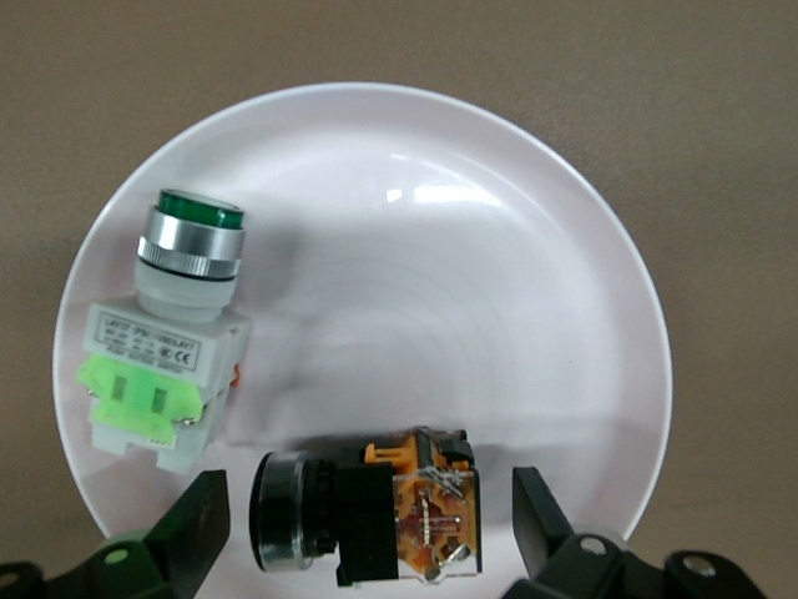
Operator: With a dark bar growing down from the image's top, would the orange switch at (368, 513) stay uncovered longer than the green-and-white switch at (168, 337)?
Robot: yes
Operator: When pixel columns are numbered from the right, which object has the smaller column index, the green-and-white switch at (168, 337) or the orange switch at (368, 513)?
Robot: the orange switch
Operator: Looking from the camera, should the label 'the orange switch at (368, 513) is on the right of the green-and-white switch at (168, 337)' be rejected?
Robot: no
